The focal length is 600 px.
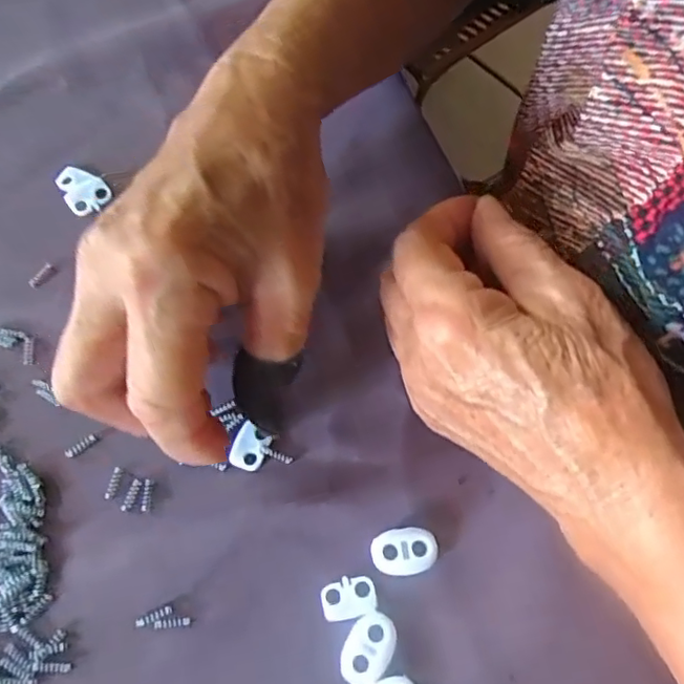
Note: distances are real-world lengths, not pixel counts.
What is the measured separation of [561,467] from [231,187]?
12.3 centimetres

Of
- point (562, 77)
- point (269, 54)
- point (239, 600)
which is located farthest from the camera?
point (562, 77)

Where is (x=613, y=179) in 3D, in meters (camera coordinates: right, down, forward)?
(0.091, -0.055, 0.200)

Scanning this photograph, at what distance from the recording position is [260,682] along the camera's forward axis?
194mm

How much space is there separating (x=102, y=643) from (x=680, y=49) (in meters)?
0.26

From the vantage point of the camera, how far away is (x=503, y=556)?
0.21m

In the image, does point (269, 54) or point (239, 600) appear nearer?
point (269, 54)

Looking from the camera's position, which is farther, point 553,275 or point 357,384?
point 357,384

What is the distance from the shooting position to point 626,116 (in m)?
0.18

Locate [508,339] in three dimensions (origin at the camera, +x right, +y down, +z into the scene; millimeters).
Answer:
(48, -1, 172)

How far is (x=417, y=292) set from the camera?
0.19 meters

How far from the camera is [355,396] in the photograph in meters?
0.24

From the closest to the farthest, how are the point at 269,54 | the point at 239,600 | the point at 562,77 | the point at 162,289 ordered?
the point at 162,289, the point at 269,54, the point at 239,600, the point at 562,77

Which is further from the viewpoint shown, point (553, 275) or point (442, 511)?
point (442, 511)

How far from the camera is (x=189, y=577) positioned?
8.08 inches

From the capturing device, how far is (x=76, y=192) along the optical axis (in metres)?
0.26

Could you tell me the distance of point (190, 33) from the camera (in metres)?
0.30

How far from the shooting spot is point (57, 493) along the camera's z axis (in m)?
0.22

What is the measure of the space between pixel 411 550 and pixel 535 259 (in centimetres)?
10.8

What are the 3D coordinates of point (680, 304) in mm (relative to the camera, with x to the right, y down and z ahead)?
(101, -11, 178)

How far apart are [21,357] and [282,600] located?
0.14 m

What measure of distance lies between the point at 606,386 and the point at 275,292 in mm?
99

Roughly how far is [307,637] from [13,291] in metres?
0.18
